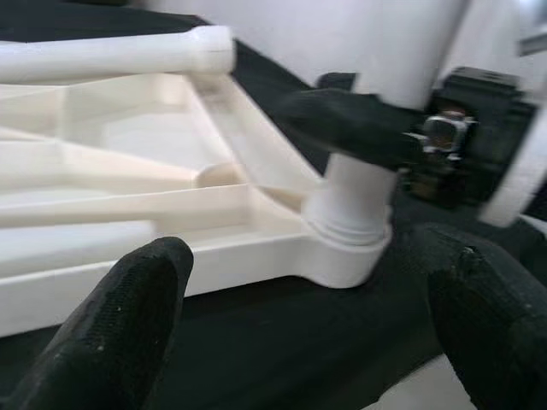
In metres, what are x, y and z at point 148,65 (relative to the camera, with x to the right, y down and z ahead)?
(-0.143, -0.157, 0.388)

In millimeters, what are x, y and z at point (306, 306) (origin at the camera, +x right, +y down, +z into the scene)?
(18, 62, 220)

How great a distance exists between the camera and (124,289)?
0.069 meters

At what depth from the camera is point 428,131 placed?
14.9cm

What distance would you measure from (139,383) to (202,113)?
30.9 cm

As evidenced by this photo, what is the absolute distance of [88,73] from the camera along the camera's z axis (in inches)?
14.41

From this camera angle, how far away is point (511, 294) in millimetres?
64

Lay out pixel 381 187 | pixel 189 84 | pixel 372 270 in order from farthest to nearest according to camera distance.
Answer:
pixel 189 84 → pixel 372 270 → pixel 381 187

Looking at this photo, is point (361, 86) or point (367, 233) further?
point (367, 233)

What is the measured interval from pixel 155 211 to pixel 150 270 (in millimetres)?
160

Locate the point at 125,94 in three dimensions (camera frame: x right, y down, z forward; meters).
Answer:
(-0.159, -0.119, 0.367)

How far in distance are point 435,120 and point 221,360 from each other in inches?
6.19

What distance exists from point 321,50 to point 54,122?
0.382m

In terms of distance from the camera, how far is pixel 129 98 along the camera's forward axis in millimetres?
369

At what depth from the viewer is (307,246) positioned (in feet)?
0.723

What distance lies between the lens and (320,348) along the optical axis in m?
0.201

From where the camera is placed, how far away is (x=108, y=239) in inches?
7.81

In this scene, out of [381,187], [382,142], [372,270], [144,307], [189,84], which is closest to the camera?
[144,307]

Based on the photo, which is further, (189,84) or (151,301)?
(189,84)

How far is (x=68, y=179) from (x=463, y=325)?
0.884 ft

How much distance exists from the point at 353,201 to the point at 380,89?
2.56 inches

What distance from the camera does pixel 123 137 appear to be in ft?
1.039

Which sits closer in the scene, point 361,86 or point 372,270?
point 361,86
